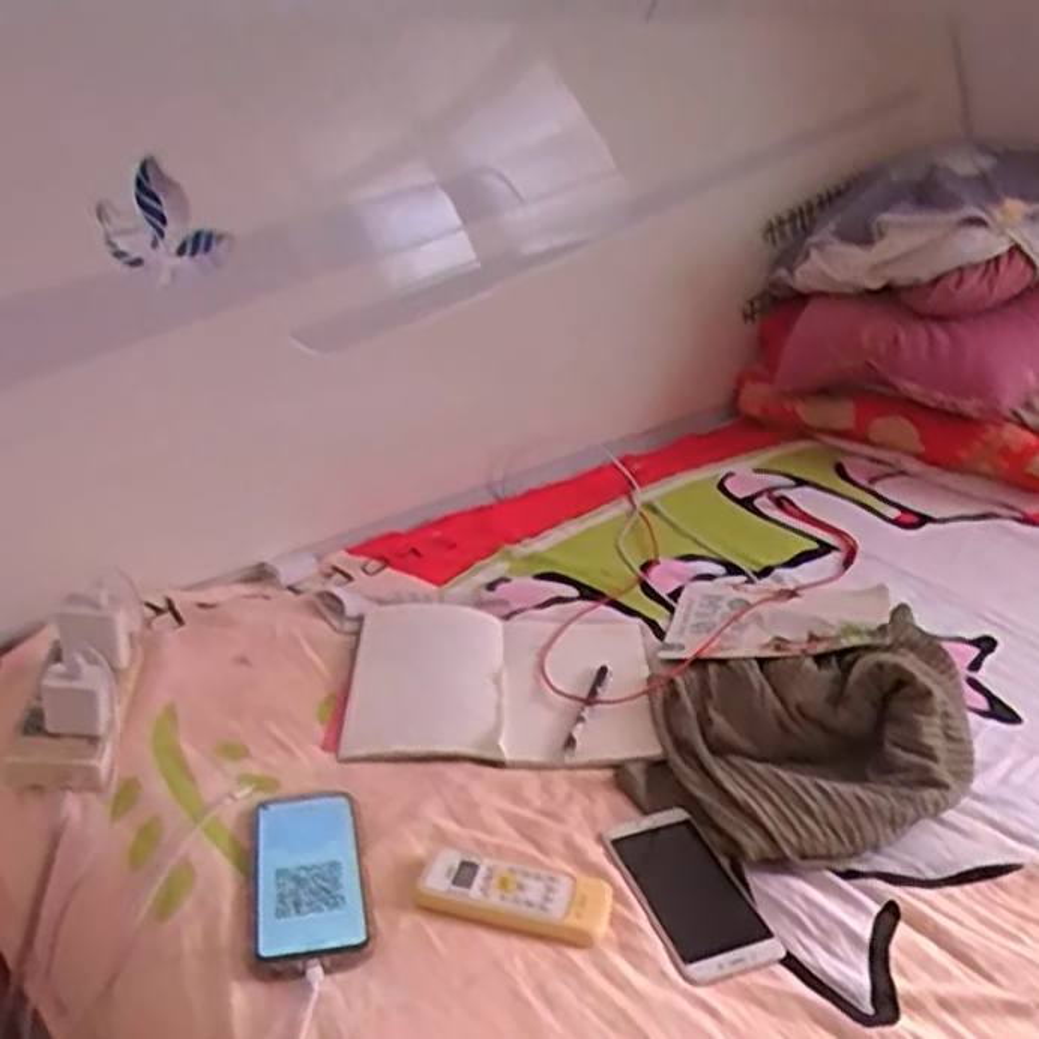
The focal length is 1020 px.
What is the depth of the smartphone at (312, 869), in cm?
73.5
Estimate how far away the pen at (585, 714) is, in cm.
91.0
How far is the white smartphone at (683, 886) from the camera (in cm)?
73.5
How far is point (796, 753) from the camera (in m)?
0.80
